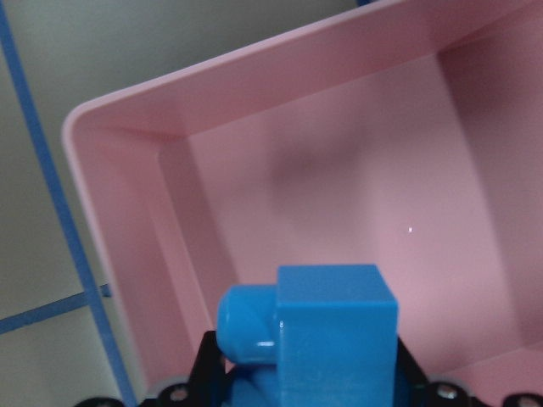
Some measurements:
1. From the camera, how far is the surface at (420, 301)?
I'd say 0.279 meters.
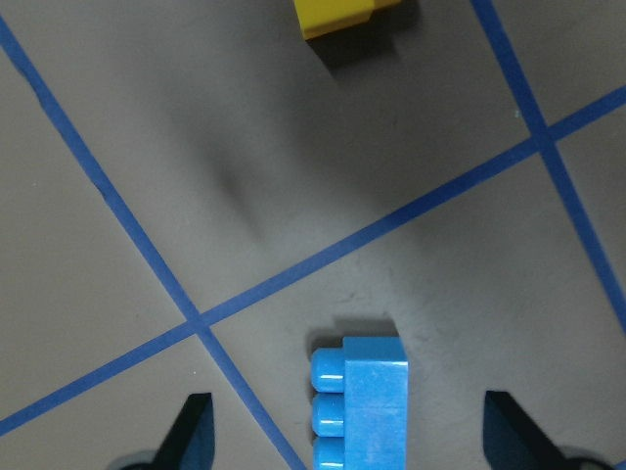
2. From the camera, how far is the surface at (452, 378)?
I'd say 0.284 meters.
